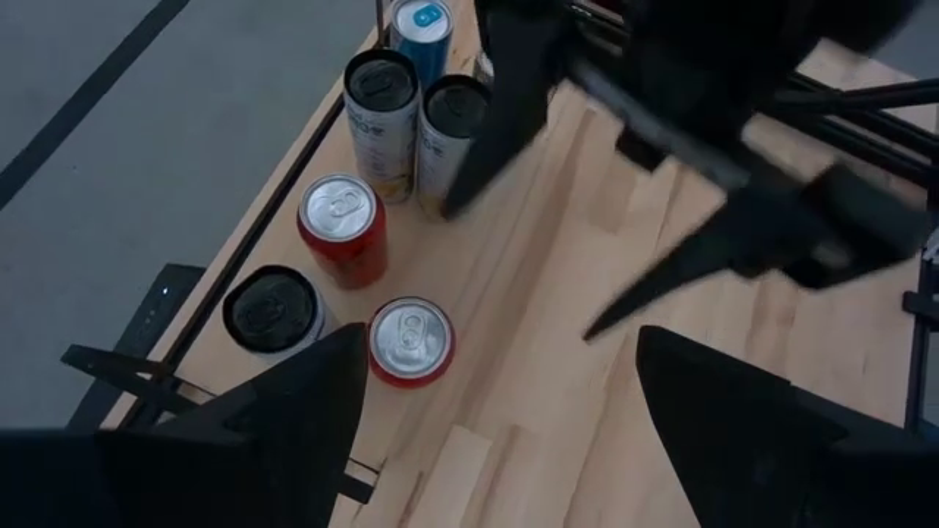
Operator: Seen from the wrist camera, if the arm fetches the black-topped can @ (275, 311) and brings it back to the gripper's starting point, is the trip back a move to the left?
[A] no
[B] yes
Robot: A
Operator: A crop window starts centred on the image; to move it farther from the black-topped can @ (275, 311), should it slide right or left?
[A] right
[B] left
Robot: A
